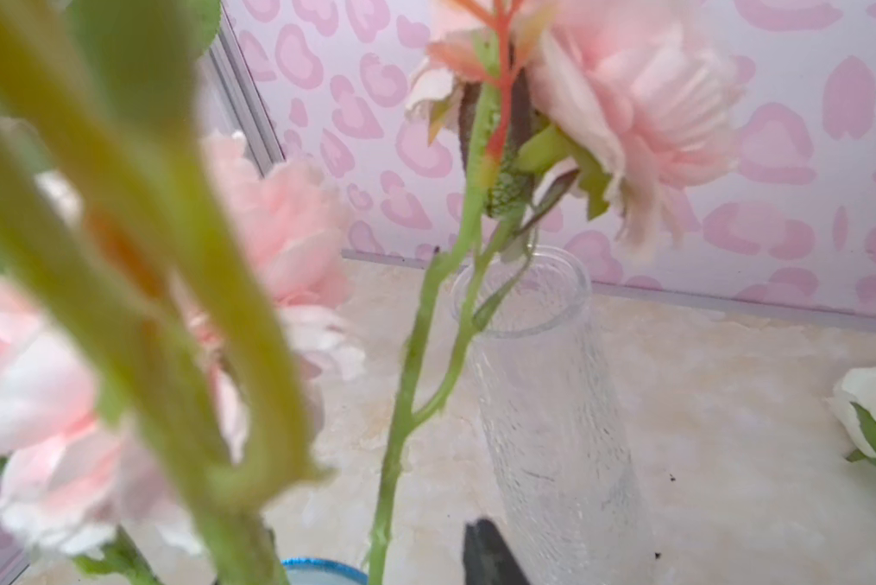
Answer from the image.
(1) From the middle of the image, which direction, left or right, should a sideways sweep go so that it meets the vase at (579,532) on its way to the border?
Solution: right
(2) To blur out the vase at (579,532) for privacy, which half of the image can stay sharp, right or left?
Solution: left
